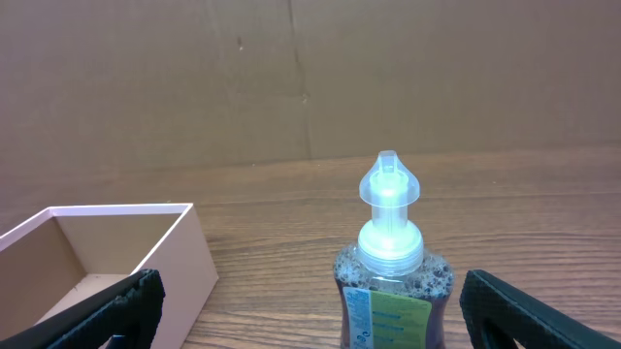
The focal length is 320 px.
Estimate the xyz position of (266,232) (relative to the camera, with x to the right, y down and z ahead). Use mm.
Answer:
(-57, 82, 436)

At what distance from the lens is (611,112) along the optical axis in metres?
0.523

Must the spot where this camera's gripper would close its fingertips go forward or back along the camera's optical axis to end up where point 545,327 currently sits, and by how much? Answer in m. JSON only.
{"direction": "back", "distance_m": 0.033}

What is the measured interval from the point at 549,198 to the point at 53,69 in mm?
893

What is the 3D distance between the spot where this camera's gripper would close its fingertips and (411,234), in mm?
116

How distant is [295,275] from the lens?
355 millimetres

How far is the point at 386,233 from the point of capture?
18.8 cm

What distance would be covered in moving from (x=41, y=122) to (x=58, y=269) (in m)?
0.494

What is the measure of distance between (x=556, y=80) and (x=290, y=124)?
45.6 centimetres

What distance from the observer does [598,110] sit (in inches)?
20.63

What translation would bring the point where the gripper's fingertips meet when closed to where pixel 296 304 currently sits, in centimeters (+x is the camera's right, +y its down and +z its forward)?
(-1.1, 9.9, 22.4)

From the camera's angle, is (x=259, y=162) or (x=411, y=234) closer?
(x=411, y=234)

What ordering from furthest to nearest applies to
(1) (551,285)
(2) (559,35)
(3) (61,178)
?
(3) (61,178), (2) (559,35), (1) (551,285)

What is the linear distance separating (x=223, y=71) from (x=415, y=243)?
19.81 inches

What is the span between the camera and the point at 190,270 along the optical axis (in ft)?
1.012

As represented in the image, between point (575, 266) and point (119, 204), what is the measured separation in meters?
0.667

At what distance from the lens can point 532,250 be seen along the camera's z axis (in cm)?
34.3

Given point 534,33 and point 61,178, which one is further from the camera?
point 61,178

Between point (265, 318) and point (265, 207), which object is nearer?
point (265, 318)

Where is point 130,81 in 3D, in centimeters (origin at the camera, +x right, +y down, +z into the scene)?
(-34.8, -18.0, 61.4)

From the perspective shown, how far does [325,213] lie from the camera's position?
0.460m

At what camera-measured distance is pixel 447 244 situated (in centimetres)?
36.9

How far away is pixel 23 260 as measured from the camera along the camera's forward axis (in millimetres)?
327

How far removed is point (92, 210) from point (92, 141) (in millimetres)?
430

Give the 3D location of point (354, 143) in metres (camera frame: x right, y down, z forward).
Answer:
(0.091, -0.057, 0.609)

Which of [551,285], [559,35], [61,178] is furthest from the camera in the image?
[61,178]

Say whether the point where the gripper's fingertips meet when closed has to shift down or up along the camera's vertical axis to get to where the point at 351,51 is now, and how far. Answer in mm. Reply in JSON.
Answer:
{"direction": "up", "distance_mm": 241}
